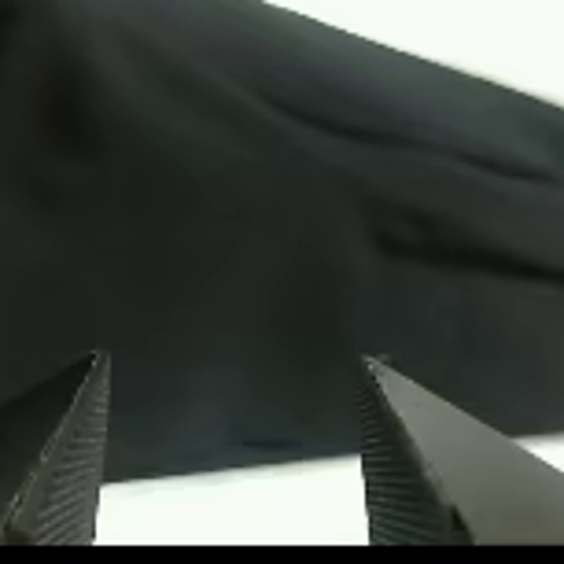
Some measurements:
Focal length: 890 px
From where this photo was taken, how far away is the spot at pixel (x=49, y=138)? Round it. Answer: Measured from the camera, the spot at pixel (x=49, y=138) is 11 inches away.
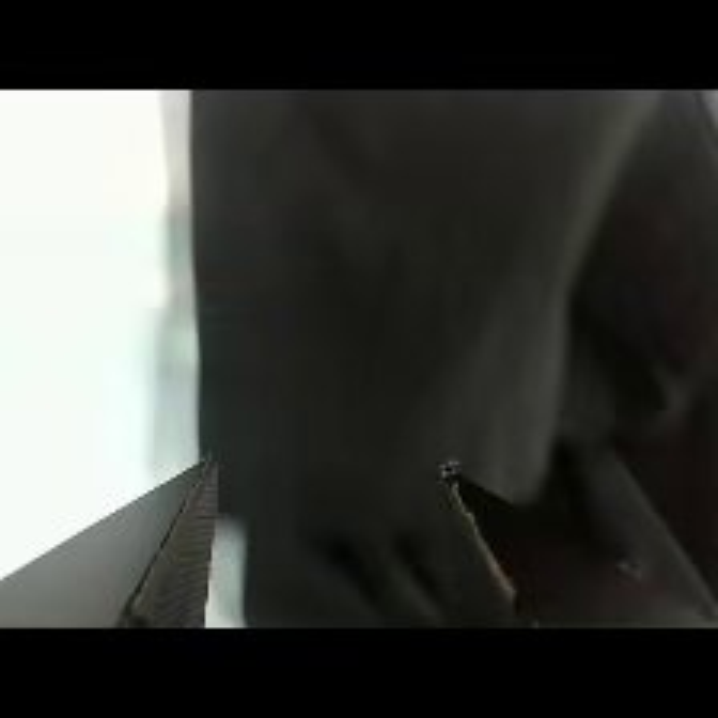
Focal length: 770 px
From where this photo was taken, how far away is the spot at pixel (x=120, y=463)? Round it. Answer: Measured from the camera, the spot at pixel (x=120, y=463) is 8 inches away.
